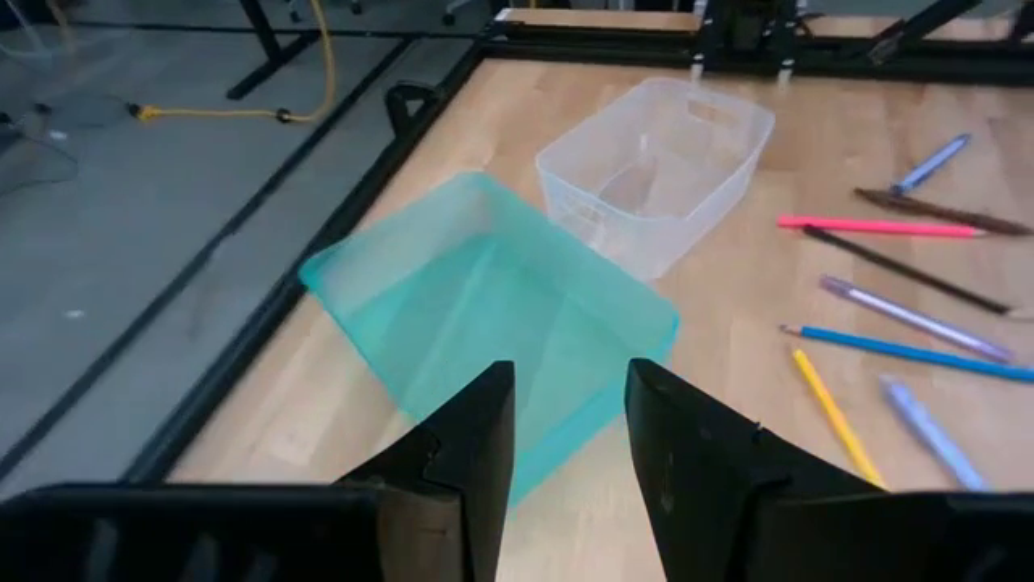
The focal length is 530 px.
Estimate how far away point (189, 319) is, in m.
1.78
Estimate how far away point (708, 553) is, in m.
0.07
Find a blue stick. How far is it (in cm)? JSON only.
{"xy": [907, 353], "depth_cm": 38.6}
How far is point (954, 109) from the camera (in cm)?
57.8
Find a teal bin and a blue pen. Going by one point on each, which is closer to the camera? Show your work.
Teal bin: pixel (461, 288), depth: about 48.2 cm
Blue pen: pixel (910, 409), depth: about 35.6 cm
Depths: 35.6 < 48.2
Closer to the camera: blue pen
